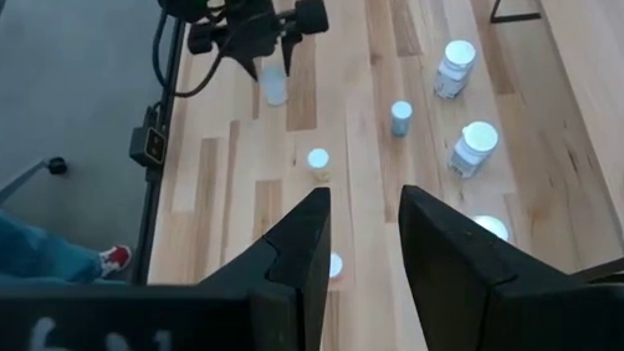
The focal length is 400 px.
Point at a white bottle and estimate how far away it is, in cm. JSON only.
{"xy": [456, 64], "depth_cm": 52.8}
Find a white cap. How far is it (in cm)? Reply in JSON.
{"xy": [318, 156], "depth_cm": 51.6}
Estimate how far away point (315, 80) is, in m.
0.643
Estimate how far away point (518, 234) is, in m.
0.505
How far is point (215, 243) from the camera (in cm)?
54.5
